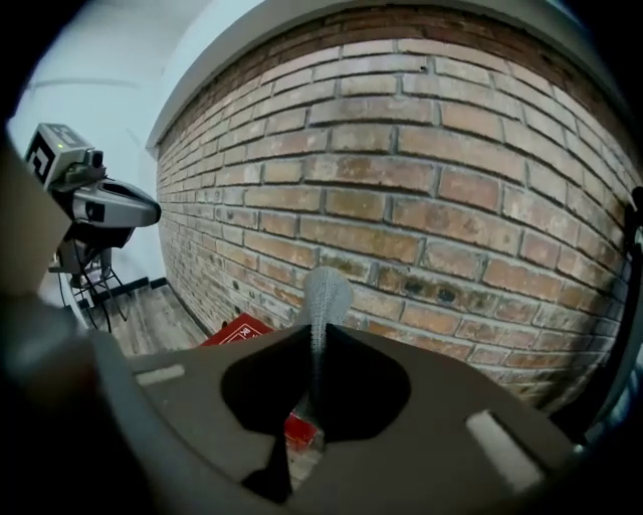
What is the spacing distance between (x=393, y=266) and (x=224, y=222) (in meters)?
0.503

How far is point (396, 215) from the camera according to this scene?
0.757 feet

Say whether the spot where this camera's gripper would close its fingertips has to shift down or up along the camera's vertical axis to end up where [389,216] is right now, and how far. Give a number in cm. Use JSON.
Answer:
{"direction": "up", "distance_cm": 11.3}

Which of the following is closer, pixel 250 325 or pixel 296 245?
pixel 296 245

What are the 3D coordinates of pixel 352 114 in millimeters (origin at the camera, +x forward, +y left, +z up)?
(216, -55, 252)

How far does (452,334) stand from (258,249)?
48.6cm

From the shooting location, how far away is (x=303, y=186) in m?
0.292

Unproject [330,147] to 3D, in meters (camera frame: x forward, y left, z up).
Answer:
(0.250, -0.015, 0.197)

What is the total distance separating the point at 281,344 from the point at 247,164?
0.434 m

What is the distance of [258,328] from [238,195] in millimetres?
393

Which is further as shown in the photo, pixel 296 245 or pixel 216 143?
pixel 216 143

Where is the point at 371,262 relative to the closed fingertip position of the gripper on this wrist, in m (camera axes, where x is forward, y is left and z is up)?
(0.160, -0.097, 0.036)

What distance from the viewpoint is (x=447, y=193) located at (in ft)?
0.611

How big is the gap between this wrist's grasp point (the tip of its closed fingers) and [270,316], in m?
0.388

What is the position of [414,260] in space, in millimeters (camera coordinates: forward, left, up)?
(232, -156, -12)

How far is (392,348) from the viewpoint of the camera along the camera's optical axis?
61mm

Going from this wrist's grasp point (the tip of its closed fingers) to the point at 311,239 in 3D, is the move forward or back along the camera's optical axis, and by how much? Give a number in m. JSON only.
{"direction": "forward", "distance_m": 0.204}

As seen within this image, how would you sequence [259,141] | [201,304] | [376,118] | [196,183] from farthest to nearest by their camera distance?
[201,304] > [196,183] > [259,141] > [376,118]

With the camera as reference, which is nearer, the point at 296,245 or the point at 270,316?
the point at 296,245

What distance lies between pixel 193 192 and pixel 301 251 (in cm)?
61.8

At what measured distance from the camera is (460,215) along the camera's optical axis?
0.604 ft

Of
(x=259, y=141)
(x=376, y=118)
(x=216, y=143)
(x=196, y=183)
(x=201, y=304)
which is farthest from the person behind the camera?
(x=201, y=304)

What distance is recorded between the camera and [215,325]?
28.12 inches

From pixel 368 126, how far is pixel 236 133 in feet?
1.255

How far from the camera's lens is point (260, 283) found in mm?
418

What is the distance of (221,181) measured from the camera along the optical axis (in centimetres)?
41.1

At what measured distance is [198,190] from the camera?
1.631 feet
